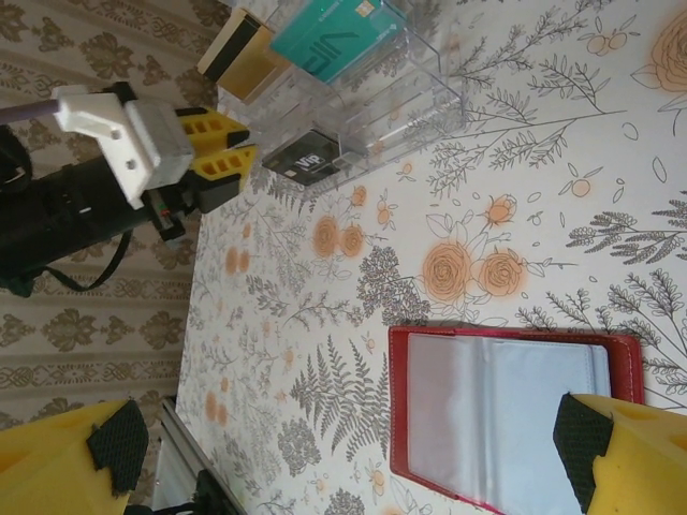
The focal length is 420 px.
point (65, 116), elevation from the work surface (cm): 21.7
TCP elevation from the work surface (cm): 16.8
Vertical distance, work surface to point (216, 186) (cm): 11.7
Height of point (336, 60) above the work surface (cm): 5.9
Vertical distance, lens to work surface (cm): 23.0
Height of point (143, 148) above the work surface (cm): 17.9
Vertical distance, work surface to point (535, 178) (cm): 0.0
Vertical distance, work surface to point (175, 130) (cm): 16.3
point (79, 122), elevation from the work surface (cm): 21.1
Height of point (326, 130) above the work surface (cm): 4.4
